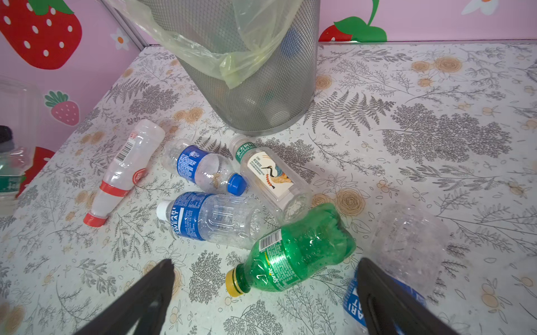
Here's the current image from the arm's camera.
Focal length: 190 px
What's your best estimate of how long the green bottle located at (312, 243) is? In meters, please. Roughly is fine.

Around 0.16 m

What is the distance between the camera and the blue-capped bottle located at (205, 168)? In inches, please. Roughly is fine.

Around 12 in

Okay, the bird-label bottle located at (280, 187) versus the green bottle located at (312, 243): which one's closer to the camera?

The green bottle

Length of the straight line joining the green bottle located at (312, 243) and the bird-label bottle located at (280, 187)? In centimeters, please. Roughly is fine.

Around 7 cm

